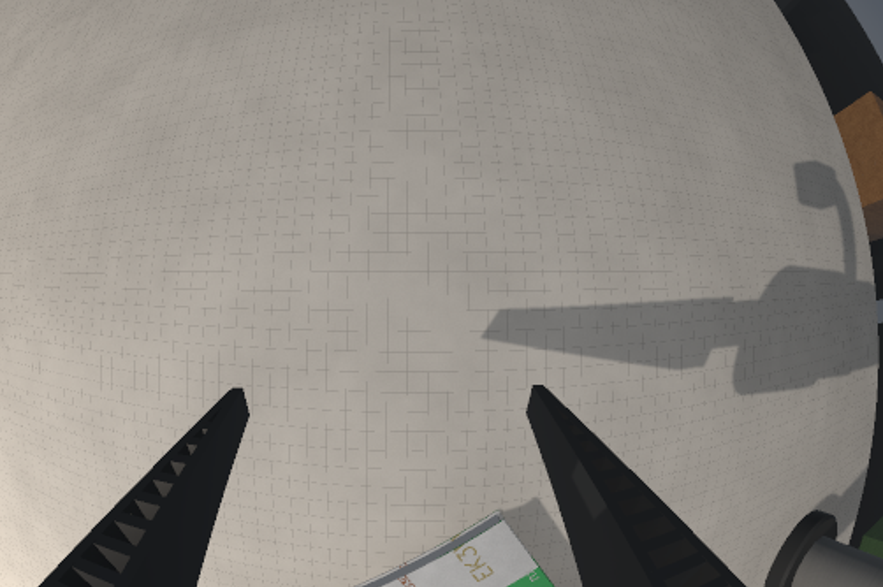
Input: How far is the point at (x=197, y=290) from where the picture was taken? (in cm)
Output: about 19.3 cm
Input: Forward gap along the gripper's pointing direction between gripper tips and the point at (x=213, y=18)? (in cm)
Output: about 18.6 cm
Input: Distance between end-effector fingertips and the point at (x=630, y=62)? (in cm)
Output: about 26.5 cm
